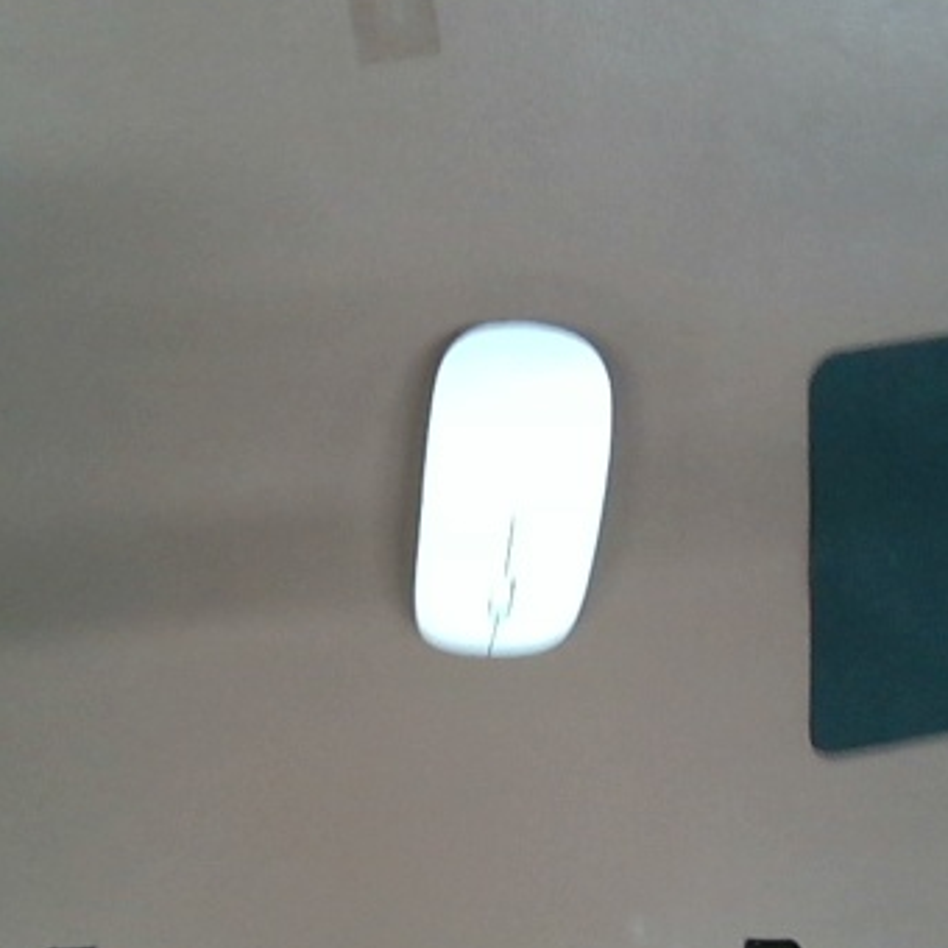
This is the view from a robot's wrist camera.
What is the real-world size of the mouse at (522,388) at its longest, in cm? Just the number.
11.4

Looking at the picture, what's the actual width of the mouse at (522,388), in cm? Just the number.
5.9

